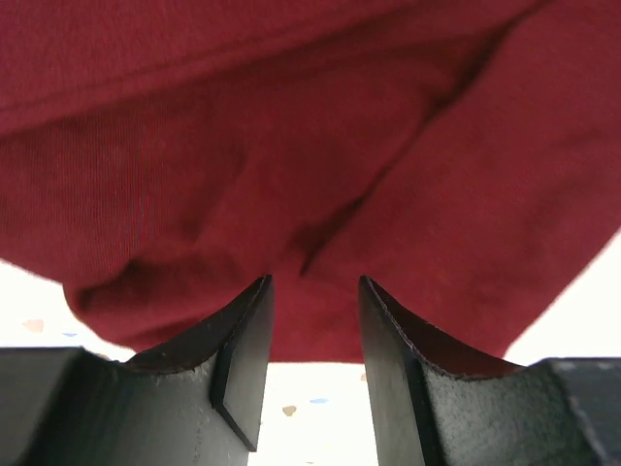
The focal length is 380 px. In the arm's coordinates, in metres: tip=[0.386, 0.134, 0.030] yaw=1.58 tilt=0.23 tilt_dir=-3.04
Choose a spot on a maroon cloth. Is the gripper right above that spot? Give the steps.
Maroon cloth: at (197, 148)
Going straight down, the gripper lands at: (315, 262)
Error right in the picture ≈ -0.040 m
Error up in the picture ≈ 0.051 m
Picture right, in the arm's axes = (cos(yaw), sin(yaw)) = (cos(1.58), sin(1.58)) = (-0.009, 1.000)
Picture up, in the arm's axes = (-sin(yaw), cos(yaw)) = (-1.000, -0.009)
Move = error right · picture right + error up · picture up = -0.040 · (-0.009, 1.000) + 0.051 · (-1.000, -0.009) = (-0.051, -0.040) m
Target = tip + move = (0.386, 0.134) + (-0.051, -0.040) = (0.335, 0.094) m
Length of the move = √((-0.051)² + (-0.040)²) = 0.065 m
Lined up (within 0.02 m)? 0.065 ≥ 0.02, so no
